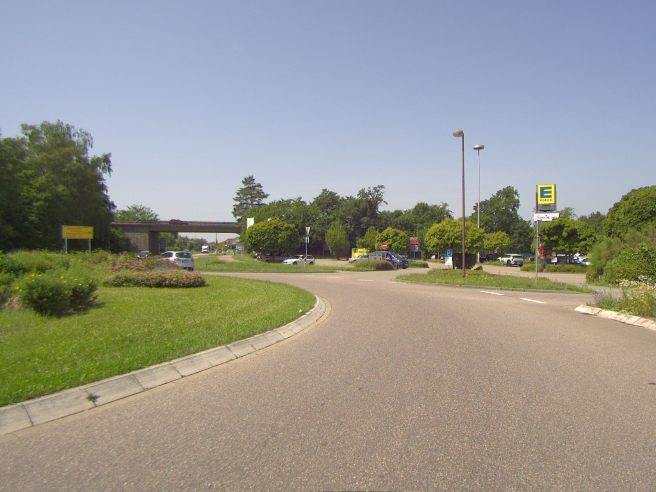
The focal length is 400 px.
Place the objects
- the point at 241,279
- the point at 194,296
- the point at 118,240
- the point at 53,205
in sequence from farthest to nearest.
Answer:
the point at 118,240 → the point at 53,205 → the point at 241,279 → the point at 194,296

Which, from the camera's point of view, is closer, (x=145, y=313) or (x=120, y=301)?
(x=145, y=313)

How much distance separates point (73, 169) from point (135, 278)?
62322 millimetres

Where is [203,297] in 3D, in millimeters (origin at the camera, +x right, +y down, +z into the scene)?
(-3177, 1287, 10665)

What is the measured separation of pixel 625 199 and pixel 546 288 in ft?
35.3

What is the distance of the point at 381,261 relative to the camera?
3950 centimetres

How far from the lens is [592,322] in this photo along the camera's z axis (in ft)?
27.5

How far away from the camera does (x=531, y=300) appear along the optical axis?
12.3 m

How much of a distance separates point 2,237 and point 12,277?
165 feet

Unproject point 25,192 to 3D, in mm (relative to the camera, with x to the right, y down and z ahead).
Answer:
(-39937, -6843, 56676)

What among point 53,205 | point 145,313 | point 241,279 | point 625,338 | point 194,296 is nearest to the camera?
point 625,338

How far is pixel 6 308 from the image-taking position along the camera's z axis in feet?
23.5

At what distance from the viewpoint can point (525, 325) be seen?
789 centimetres

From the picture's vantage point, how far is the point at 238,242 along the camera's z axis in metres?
80.0

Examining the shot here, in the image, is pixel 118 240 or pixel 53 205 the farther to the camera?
pixel 118 240

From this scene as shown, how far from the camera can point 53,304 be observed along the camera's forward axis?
7881mm

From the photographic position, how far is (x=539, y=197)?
39.6 m

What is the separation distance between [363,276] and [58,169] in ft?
202

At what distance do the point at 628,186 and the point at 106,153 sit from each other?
259 ft

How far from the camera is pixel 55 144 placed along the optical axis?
6575 cm

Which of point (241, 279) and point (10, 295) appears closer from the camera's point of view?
point (10, 295)

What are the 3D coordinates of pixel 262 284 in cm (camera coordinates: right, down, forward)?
(-252, 144, 1588)

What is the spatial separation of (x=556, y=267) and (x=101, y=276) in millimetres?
37504
